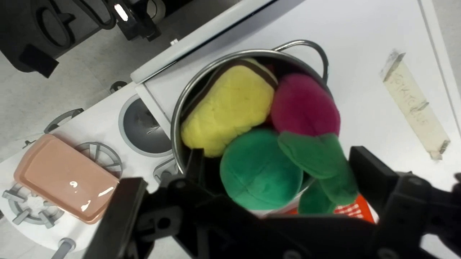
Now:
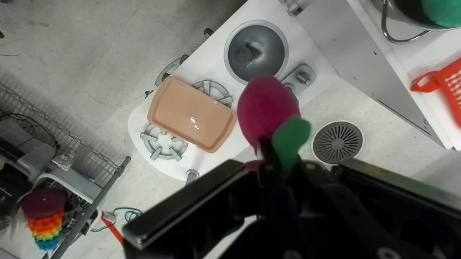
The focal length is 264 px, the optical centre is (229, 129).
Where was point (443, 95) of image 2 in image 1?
hidden
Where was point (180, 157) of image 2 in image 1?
[51, 224]
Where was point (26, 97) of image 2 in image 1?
out of view
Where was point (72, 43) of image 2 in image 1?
out of view
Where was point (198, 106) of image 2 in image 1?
[81, 170]
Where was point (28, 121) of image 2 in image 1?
out of view
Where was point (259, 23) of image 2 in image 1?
hidden
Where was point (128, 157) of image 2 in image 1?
hidden
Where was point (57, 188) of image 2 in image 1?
out of view
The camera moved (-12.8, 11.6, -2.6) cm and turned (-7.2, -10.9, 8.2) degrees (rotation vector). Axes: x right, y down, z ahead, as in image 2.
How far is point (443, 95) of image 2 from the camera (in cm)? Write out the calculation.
Same point in image 1: hidden, so can't triangulate
Depth: about 30.2 cm
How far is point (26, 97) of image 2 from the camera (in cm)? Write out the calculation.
Same point in image 1: out of view, so can't triangulate
Depth: about 122.3 cm
